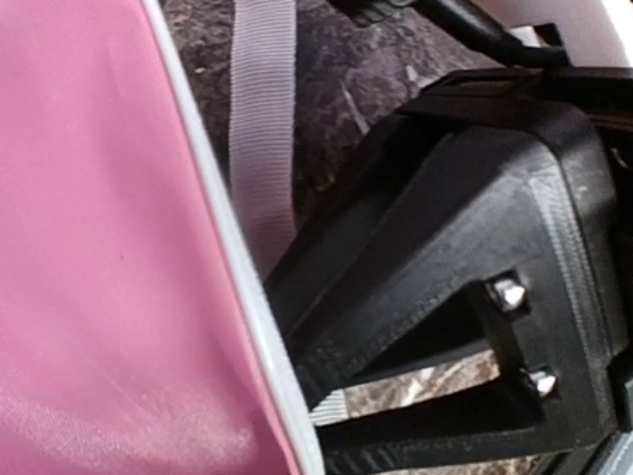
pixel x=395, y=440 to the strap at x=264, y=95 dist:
0.10 m.
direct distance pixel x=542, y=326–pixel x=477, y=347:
0.04 m.
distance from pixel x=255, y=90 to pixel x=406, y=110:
0.05 m.
